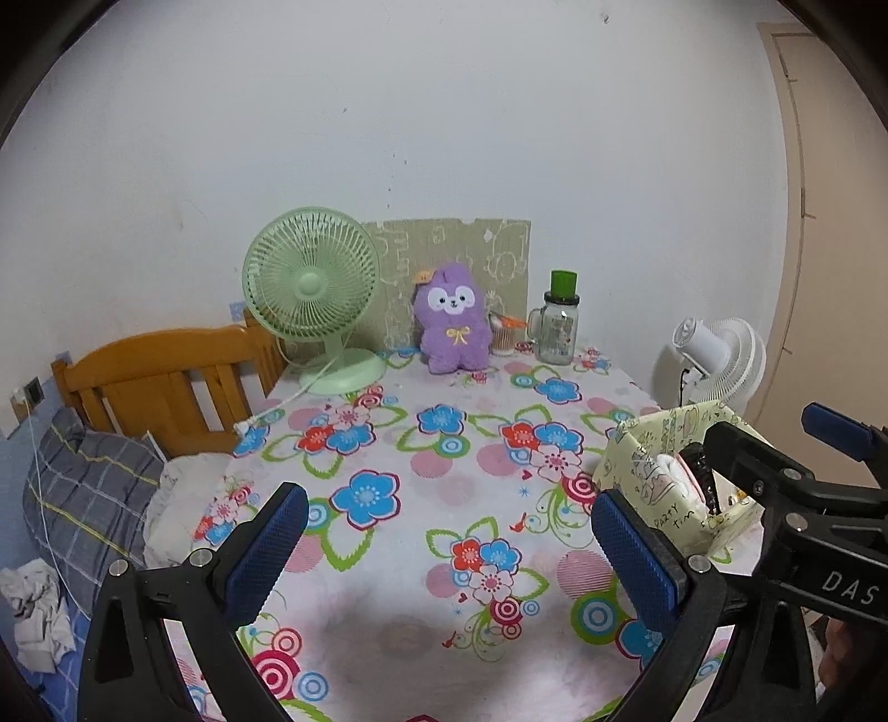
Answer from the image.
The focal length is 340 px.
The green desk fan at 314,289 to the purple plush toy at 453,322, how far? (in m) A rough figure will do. 0.27m
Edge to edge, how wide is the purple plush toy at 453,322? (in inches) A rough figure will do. 5in
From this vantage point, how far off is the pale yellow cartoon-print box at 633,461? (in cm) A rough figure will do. 29cm
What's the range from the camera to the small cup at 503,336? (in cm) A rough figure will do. 70cm
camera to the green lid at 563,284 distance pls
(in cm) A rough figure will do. 61cm
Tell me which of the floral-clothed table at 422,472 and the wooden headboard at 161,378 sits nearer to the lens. The floral-clothed table
